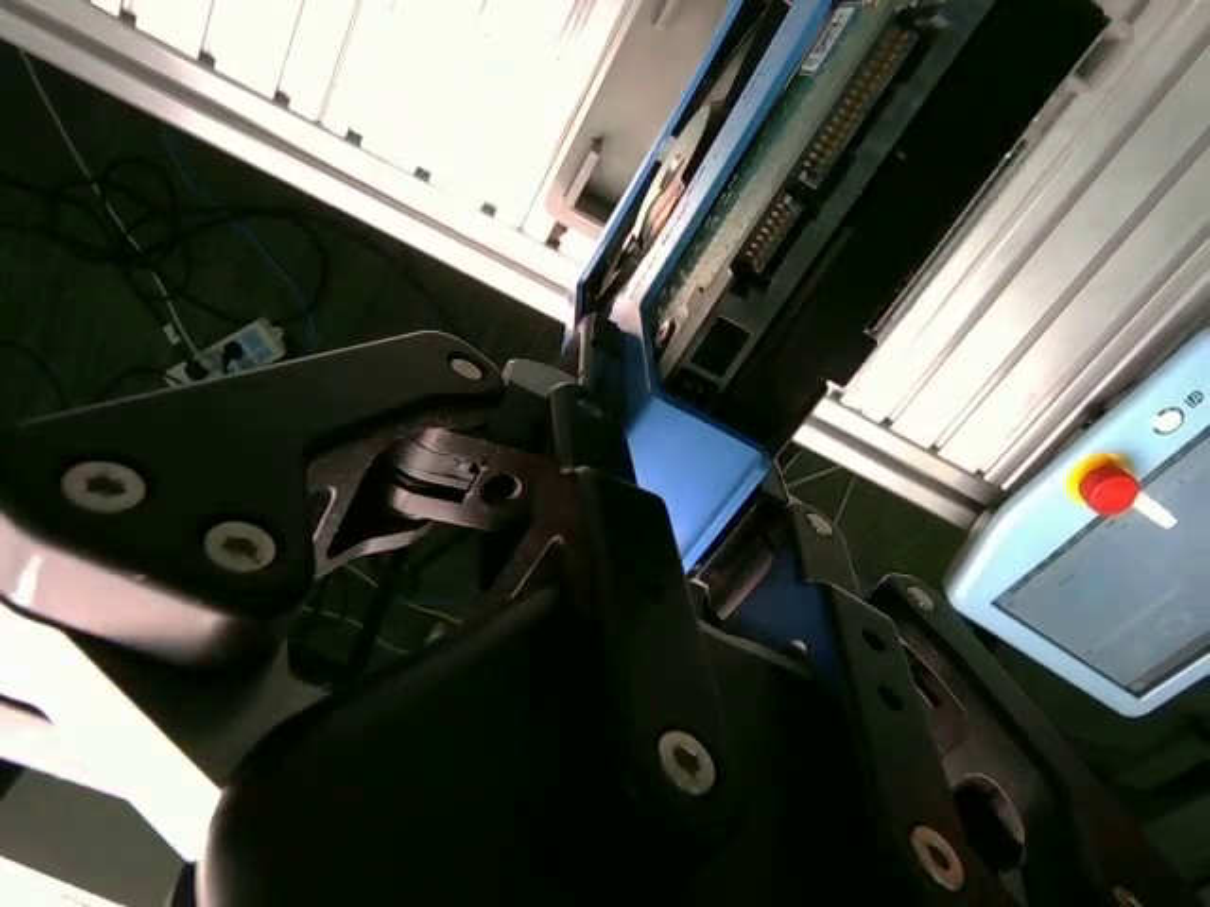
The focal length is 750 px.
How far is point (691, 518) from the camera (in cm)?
13.2
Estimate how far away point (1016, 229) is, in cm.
41.4
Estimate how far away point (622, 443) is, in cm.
11.3
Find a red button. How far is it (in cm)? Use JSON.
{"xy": [1106, 490], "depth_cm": 43.4}
